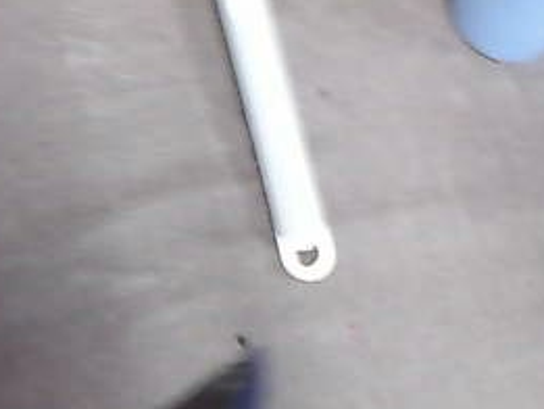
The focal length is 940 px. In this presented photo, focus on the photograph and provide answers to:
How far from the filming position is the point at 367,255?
38.5 cm

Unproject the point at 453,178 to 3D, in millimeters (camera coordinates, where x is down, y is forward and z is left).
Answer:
(-11, 409, -79)

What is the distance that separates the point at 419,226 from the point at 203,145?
0.096 m

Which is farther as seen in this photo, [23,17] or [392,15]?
[392,15]

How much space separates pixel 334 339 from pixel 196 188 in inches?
3.19

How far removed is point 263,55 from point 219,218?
7.2cm

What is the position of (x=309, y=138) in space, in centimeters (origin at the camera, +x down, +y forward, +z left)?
(-2.8, 40.6, -1.6)

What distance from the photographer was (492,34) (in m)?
0.429

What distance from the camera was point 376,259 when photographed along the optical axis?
38.4 cm

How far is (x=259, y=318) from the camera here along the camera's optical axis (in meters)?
0.364

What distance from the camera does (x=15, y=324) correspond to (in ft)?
1.142

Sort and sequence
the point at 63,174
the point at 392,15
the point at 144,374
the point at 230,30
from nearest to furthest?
the point at 144,374, the point at 63,174, the point at 230,30, the point at 392,15

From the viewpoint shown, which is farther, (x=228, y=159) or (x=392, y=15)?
(x=392, y=15)

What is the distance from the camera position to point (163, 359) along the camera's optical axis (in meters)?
0.351

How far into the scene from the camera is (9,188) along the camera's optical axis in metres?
0.372

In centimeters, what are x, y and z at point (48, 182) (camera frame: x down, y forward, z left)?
(-0.8, 37.5, 8.3)

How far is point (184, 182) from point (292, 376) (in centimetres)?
8.9

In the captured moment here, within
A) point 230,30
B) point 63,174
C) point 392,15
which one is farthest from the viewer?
point 392,15

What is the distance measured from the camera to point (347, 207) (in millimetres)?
393

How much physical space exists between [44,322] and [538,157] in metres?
0.222

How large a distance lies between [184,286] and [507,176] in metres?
0.153

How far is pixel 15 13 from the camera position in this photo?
0.407 metres

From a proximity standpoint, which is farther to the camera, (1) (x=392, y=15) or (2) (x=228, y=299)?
(1) (x=392, y=15)
